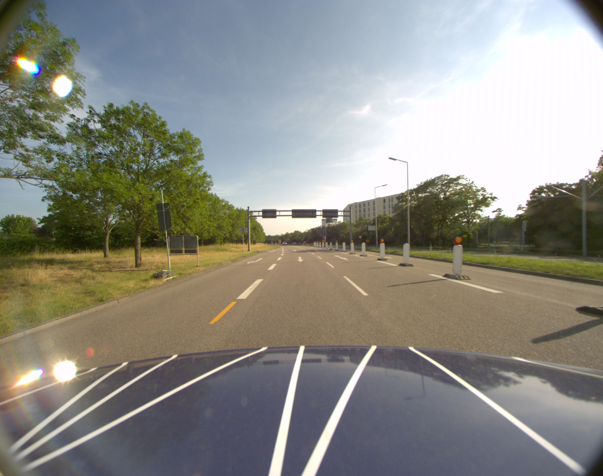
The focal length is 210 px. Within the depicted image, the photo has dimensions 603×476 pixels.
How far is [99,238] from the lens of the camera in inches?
1155

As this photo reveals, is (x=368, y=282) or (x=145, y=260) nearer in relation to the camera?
(x=368, y=282)

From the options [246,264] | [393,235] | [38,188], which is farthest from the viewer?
[393,235]

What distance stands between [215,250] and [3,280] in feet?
64.9

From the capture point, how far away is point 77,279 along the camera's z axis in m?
10.3

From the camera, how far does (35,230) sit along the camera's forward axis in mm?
67853

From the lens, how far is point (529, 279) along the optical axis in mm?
7713

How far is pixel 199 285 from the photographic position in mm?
8732

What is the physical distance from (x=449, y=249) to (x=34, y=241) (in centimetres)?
5078

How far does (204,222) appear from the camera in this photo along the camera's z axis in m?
27.3

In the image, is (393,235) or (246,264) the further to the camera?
(393,235)

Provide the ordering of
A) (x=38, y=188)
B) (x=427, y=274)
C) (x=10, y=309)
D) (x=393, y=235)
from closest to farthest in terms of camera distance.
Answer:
(x=10, y=309) → (x=38, y=188) → (x=427, y=274) → (x=393, y=235)

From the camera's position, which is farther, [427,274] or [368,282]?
[427,274]

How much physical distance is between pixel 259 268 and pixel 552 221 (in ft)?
157

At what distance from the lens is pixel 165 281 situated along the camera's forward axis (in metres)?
8.79

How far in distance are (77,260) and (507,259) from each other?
94.3ft

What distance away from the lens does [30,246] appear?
21.9 m

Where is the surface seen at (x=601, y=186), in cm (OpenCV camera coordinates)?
(3751, -676, 2653)

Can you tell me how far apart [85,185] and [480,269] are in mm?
16711

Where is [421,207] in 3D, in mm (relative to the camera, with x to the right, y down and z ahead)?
(21572, -6027, 38548)

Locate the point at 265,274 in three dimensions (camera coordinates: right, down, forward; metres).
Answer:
(-1.94, 1.76, 10.99)

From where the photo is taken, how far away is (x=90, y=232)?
87.3 ft

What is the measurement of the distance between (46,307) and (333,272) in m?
9.84
